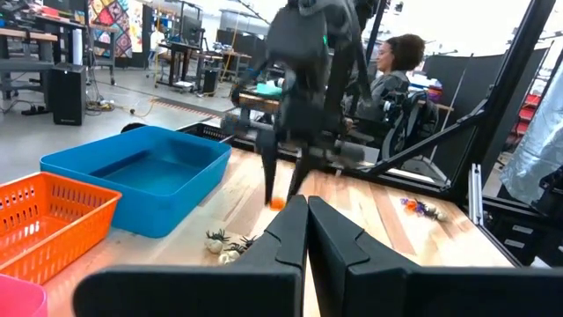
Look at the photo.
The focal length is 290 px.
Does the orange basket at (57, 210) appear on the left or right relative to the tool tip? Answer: left
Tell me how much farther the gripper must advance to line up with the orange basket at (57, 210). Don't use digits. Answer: twenty-three centimetres
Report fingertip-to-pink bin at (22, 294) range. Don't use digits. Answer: twenty-two centimetres
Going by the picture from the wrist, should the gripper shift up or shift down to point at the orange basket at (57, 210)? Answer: down
